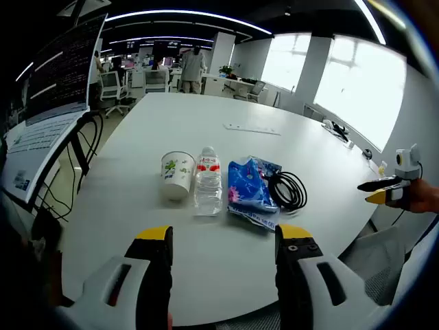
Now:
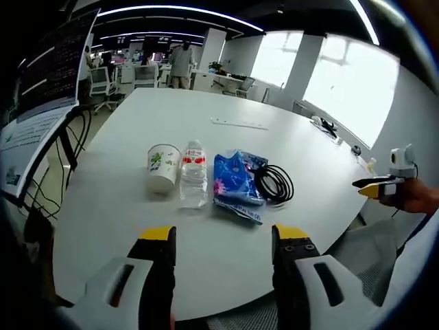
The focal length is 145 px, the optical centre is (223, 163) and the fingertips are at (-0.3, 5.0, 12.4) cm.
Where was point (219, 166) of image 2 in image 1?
[233, 174]
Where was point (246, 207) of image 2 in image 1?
[260, 215]
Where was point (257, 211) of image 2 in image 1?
[271, 219]
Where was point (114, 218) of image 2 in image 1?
[126, 224]
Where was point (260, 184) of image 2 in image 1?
[274, 191]
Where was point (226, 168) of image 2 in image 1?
[240, 175]
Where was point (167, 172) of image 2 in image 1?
[181, 180]
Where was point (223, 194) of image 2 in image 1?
[237, 202]
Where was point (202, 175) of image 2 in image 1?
[217, 183]
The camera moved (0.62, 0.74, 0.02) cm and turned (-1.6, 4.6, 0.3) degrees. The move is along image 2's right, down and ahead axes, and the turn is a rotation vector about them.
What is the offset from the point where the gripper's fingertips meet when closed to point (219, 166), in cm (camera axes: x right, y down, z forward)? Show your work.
Same point in image 1: (233, 174)
Lens distortion: small
Without the rotation = (233, 174) rotated by (1.6, -4.6, -0.3) degrees = (221, 170)
Parallax in y = 170 − 166 = 4 px, too small to triangulate
Depth by eye ≈ 32.9 cm
Right of the camera = (x − centre x) × depth ÷ focal length = (219 − 223) × 32.9 ÷ 145 = -0.9 cm
Down from the camera = (y − centre y) × depth ÷ focal length = (166 − 163) × 32.9 ÷ 145 = 0.7 cm
From the fingertips = (right, down, depth) − fingertips = (-0.9, 0.7, 32.9) − (-0.3, 5.0, 12.4) = (-0.6, -4.3, 20.5) cm
Between the fingers? no
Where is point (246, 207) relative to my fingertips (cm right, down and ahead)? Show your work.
Same point in image 1: (260, 215)
Lens distortion: small
Without the rotation = (260, 215) rotated by (1.6, -4.6, -0.3) degrees = (248, 209)
Parallax in x = 248 − 246 = 2 px, too small to triangulate
Depth by eye ≈ 27.3 cm
Right of the camera ≈ 4.5 cm
Down from the camera ≈ 8.7 cm
From the fingertips = (right, down, depth) − fingertips = (4.5, 8.7, 27.3) − (-0.3, 5.0, 12.4) = (4.8, 3.7, 14.9) cm
Between the fingers? no
